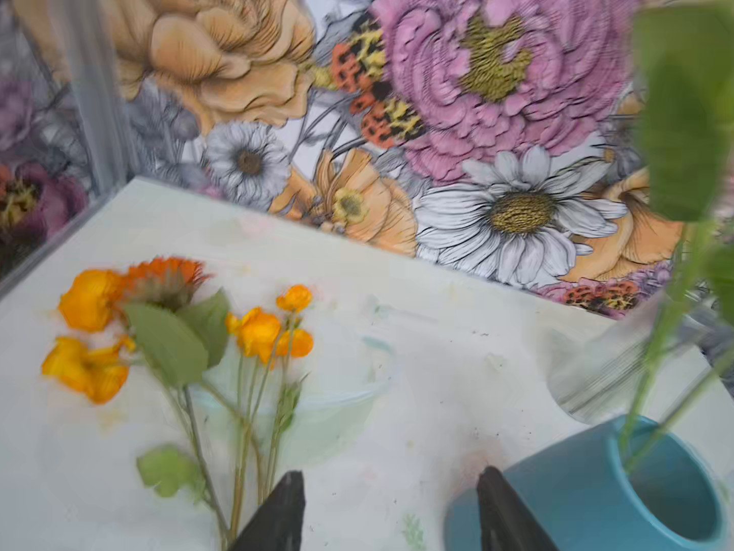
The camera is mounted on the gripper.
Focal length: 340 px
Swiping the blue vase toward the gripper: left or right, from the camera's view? Left.
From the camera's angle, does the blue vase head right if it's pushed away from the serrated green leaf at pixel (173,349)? Yes.
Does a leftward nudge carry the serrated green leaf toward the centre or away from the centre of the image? Away from the centre.
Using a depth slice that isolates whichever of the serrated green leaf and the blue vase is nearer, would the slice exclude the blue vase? No.
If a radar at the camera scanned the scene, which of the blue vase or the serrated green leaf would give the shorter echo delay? The blue vase.
